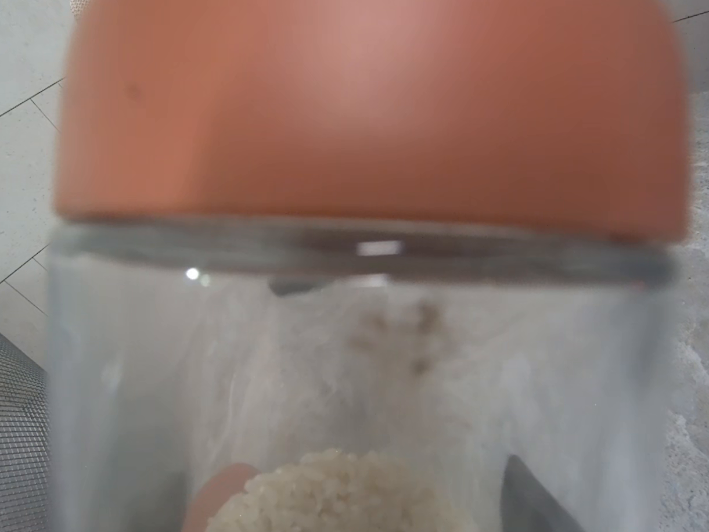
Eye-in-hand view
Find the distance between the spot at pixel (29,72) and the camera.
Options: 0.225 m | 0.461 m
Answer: 0.461 m
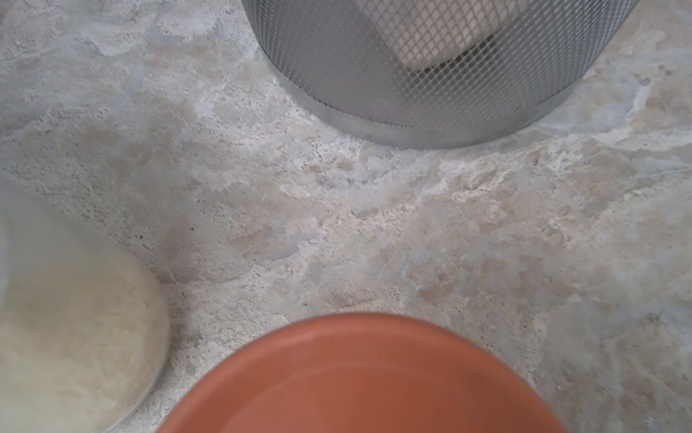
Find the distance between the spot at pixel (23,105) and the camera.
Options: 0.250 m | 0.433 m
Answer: 0.250 m
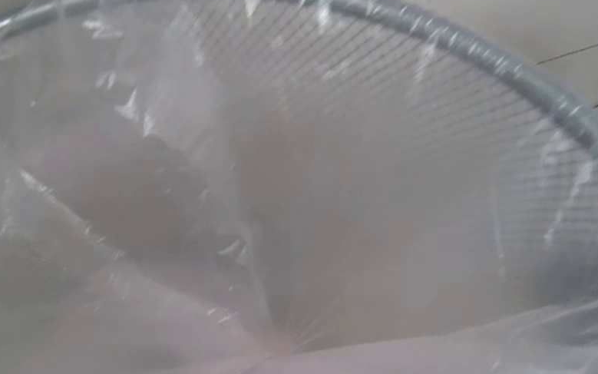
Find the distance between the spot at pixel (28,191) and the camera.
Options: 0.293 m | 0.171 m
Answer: 0.171 m
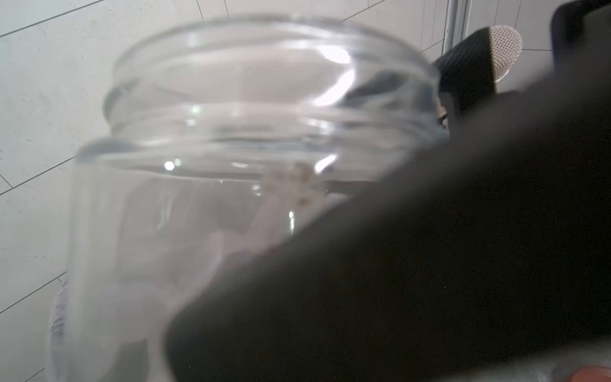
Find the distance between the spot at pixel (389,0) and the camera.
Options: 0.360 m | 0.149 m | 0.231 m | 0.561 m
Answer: 0.561 m
